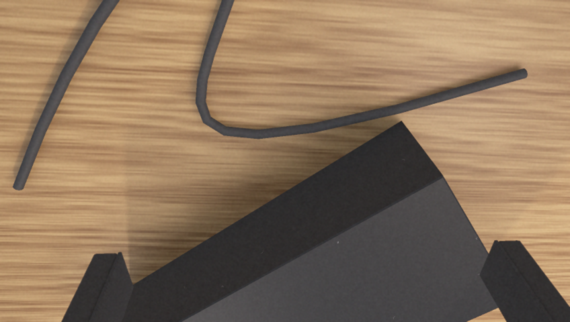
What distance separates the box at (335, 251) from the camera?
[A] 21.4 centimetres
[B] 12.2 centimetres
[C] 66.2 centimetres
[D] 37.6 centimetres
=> [A]
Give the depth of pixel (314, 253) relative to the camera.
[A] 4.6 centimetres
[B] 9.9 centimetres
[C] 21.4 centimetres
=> [C]
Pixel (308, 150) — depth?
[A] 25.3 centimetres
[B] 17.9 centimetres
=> [A]
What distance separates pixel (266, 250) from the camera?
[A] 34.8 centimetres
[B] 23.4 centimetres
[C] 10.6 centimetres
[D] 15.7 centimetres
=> [B]
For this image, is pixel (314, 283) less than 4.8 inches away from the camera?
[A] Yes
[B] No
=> [B]
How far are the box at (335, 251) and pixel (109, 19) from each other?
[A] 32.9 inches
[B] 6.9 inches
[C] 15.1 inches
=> [B]
